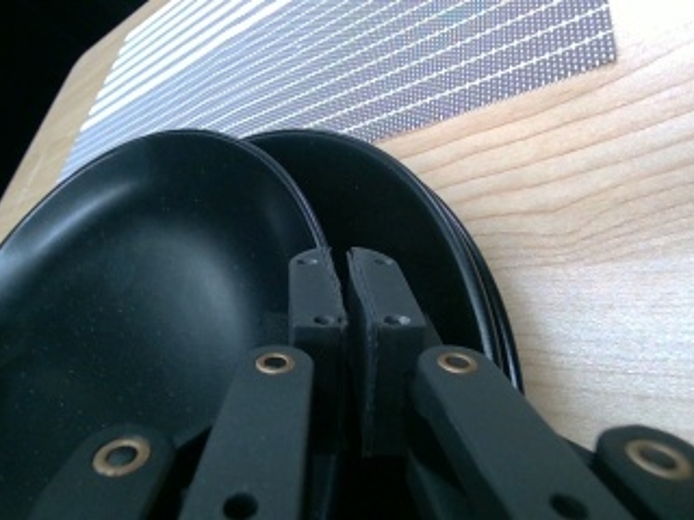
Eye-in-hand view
> What distance is the spot at <463, 37> from the camera at?
0.198 m.
> What's the z-distance of the spot at <174, 185> from the camera?
0.189 m.
> How much deeper does the spot at <111, 122> sit in the image than the spot at <486, 46>?
0.225 m.
> What distance is the spot at <541, 408> from the camera at?
0.121 m.
> Along the viewing direction, how far away is the spot at <391, 204>?
0.120 m.
> Depth estimate for the spot at <335, 31>, please.
0.258 m.
> I want to know how far the spot at <111, 122> is from the spot at <486, 46>.
0.354 m.
